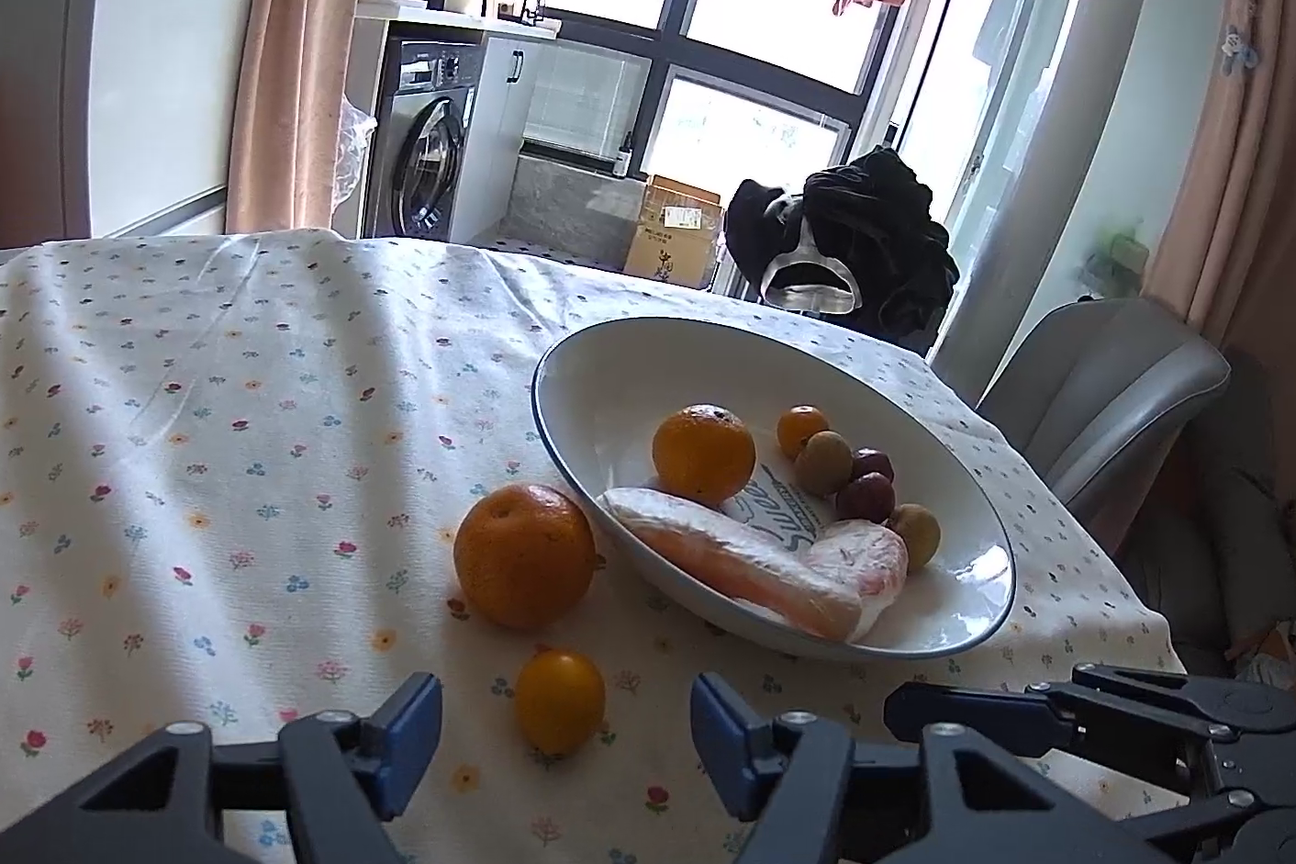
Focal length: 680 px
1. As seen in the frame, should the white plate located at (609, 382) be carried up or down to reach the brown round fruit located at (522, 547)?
down
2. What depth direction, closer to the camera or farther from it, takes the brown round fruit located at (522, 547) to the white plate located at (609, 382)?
farther
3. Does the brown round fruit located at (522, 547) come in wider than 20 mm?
yes
